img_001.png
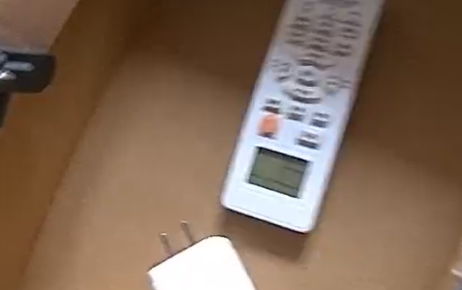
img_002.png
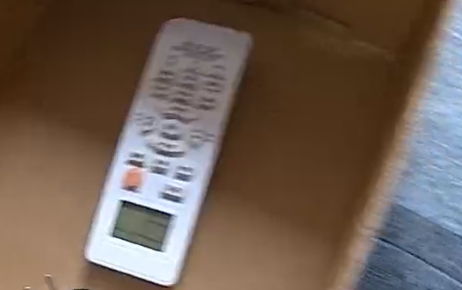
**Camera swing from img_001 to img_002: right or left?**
Right

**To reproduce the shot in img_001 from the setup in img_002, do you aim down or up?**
Down

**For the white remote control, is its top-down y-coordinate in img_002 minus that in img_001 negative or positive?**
Positive

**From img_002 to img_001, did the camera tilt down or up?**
Down

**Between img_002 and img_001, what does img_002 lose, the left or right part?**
Left

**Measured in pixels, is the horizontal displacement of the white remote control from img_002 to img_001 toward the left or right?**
Right

